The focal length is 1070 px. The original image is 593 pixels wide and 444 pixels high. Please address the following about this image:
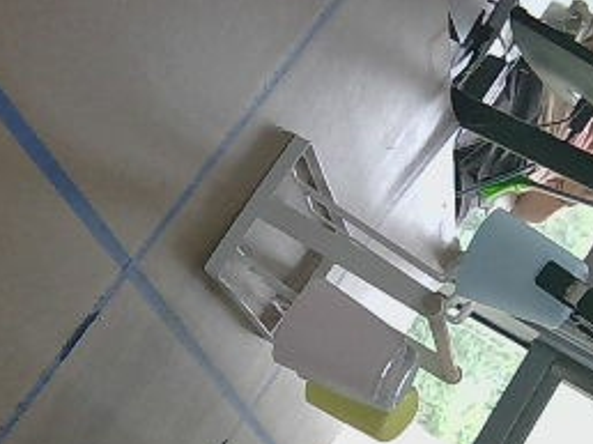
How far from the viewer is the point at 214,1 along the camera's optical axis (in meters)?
0.65

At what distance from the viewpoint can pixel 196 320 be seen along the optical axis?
0.86 m

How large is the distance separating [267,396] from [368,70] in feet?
1.25

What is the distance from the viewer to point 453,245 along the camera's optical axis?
4.923 feet

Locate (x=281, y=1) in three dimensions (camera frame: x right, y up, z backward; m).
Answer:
(-0.009, 0.147, -0.723)

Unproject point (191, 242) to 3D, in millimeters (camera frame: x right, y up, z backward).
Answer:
(-75, -15, -784)

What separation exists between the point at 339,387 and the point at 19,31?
39.3cm

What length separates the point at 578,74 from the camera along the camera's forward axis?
3.687ft

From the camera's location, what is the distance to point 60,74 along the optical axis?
564 mm

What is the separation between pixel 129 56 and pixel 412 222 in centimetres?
69.3

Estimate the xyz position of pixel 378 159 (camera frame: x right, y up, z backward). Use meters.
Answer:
(0.080, 0.061, -1.046)

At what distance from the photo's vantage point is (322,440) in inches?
55.18

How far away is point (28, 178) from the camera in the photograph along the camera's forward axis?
583 mm

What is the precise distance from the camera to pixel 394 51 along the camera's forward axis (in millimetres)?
942

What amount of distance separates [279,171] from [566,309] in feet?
0.81

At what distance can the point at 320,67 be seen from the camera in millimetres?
828

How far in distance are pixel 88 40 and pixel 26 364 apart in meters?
0.22
